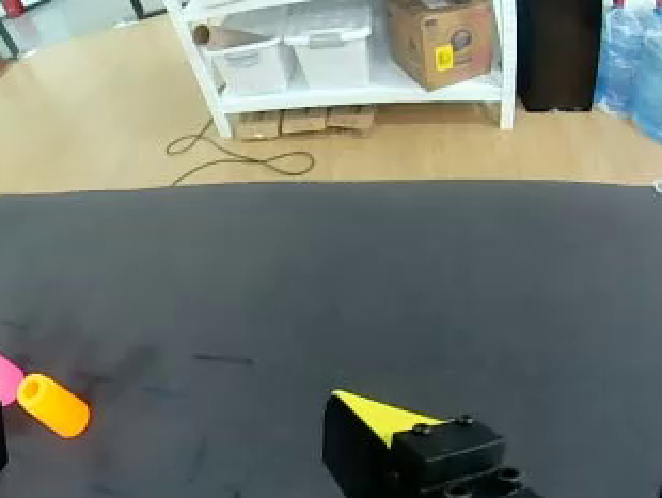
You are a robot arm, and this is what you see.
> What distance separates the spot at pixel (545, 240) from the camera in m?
That's 0.3 m.
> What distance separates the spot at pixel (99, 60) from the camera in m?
That's 2.6 m.
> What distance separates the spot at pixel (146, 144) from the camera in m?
That's 1.8 m.
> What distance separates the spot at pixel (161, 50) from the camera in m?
That's 2.5 m.
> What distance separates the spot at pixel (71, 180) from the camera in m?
That's 1.7 m.
